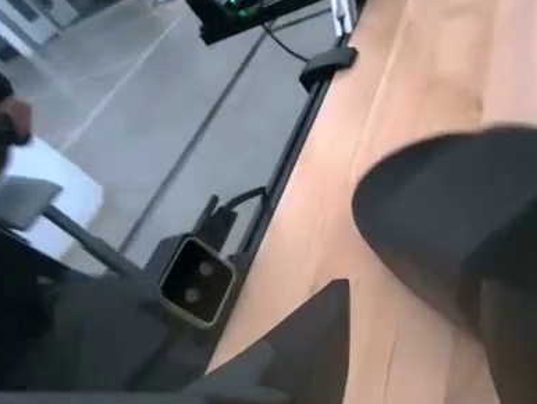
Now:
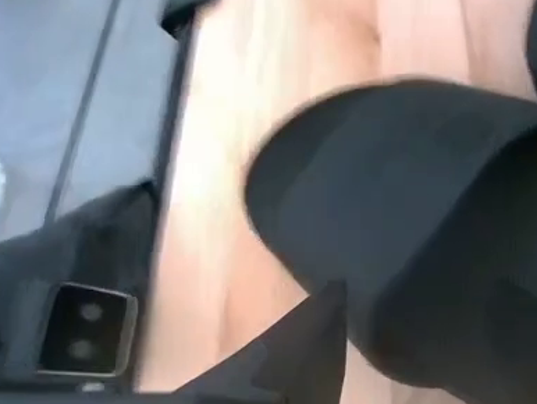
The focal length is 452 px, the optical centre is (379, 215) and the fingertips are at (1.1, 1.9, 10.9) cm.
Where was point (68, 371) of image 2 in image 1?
[181, 307]
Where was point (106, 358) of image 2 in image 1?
[206, 307]
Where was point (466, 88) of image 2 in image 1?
out of view
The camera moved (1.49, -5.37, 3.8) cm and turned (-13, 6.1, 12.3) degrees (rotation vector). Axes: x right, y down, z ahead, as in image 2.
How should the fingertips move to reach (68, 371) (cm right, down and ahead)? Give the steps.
Match in image 1: (181, 307)
Lens distortion: small
With the camera's turn undone = (181, 307) rotated by (13, -6.1, -12.3) degrees = (142, 252)
Shift in y = 252 - 371 = -119 px
Pixels from centre = 252 - 215 = 37 px
Depth = (focal length × move down - pixels from centre × move ahead) / shift = (452 × (-5.37) - 37 × 3.8) / (-119) = (-2427.24 - 140.6) / (-119) = -2567.84 / (-119) = 21.6 cm
Right of the camera ≈ -15.1 cm
Down from the camera ≈ 7.5 cm
From the fingertips = (right, down, depth) - fingertips = (-15.1, 7.5, 21.6) - (1.1, 1.9, 10.9) = (-16.2, 5.6, 10.7) cm
Is that point where the fingertips would close? no
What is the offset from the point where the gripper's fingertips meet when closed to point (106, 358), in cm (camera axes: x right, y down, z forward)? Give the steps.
Match in image 1: (206, 307)
Lens distortion: small
With the camera's turn undone = (206, 307) rotated by (13, -6.1, -12.3) degrees = (168, 246)
Shift in y = 246 - 358 = -112 px
Pixels from centre = 246 - 215 = 31 px
Depth = (focal length × move down - pixels from centre × move ahead) / shift = (452 × (-5.37) - 31 × 3.8) / (-112) = (-2427.24 - 117.8) / (-112) = -2545.04 / (-112) = 22.7 cm
Right of the camera ≈ -13.8 cm
Down from the camera ≈ 7.3 cm
From the fingertips = (right, down, depth) - fingertips = (-13.8, 7.3, 22.7) - (1.1, 1.9, 10.9) = (-14.9, 5.4, 11.8) cm
Is that point where the fingertips would close? no
